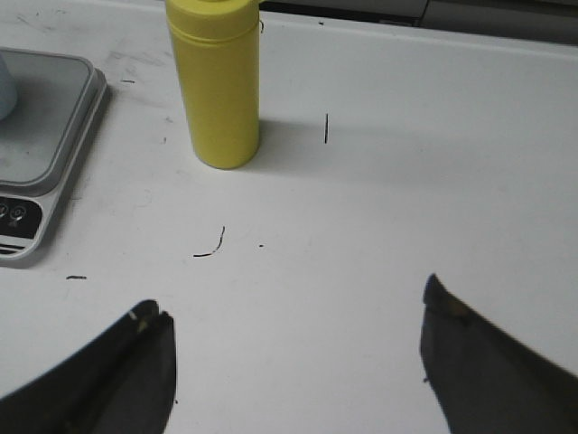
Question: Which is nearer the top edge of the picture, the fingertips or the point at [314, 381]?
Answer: the fingertips

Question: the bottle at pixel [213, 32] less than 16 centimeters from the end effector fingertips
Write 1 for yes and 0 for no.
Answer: 0

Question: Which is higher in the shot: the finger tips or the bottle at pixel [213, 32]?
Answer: the bottle at pixel [213, 32]

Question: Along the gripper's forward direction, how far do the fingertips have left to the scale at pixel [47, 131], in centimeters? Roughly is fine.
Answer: 27 centimeters

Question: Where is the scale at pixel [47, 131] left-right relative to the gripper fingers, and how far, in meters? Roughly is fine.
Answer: left by 0.20 meters

